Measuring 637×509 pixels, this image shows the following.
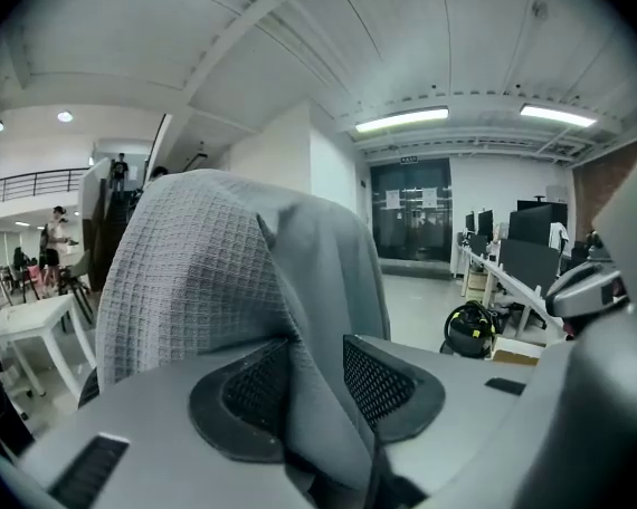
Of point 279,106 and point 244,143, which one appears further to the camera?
point 244,143

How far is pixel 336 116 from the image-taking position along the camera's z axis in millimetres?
2267

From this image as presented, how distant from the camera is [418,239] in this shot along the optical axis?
11.906ft

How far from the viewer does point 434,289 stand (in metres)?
2.704

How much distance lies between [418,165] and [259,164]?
3447 mm

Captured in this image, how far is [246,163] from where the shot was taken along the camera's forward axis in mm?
2626

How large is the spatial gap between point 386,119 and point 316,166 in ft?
3.508

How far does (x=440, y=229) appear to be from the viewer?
10.855 feet

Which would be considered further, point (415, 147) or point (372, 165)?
point (372, 165)

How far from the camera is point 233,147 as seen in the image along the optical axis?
2.829m

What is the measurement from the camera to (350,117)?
2234 millimetres

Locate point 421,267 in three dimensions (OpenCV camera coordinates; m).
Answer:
(2.450, 0.307, 3.656)

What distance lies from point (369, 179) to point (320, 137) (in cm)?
225.3

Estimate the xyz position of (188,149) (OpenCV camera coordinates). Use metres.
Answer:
(-2.656, -2.169, 2.591)

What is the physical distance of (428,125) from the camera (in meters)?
2.200

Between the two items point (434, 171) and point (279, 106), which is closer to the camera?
point (279, 106)

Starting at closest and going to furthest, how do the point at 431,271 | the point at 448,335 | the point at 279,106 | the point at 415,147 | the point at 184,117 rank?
the point at 448,335
the point at 184,117
the point at 279,106
the point at 415,147
the point at 431,271

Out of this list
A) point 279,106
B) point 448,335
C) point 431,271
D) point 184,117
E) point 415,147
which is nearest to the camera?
point 448,335

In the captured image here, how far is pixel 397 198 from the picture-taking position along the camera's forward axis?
375.5 cm

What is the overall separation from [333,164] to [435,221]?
105.14 inches

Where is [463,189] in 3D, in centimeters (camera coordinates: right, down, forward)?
(312.5, -140.3, 287.0)

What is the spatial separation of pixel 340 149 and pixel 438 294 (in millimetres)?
2965

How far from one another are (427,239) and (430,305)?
1.941 meters
